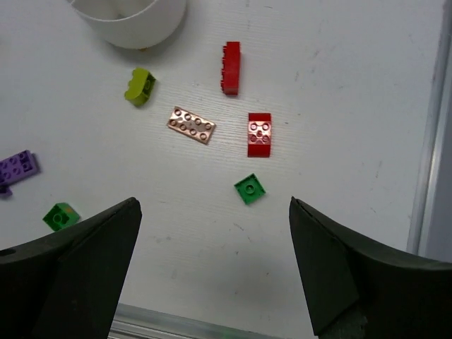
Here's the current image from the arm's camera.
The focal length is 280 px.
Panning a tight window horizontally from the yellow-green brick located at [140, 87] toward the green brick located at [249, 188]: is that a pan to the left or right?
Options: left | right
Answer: right
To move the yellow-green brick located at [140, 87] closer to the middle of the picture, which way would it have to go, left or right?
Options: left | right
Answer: right
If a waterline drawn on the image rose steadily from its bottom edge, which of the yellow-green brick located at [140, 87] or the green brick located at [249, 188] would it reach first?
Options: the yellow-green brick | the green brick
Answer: the green brick
